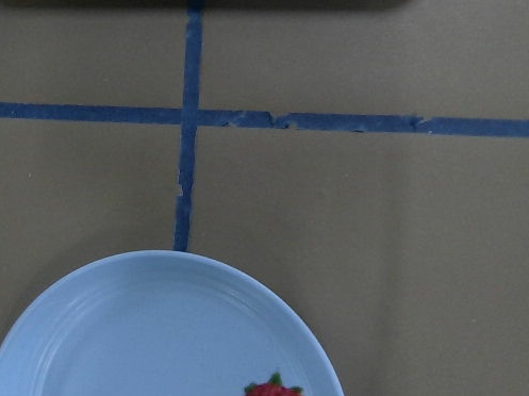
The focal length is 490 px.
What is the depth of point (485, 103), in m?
0.27
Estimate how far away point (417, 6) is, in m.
0.28
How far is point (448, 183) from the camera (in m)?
0.27
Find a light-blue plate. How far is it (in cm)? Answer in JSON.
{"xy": [144, 342], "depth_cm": 28.5}
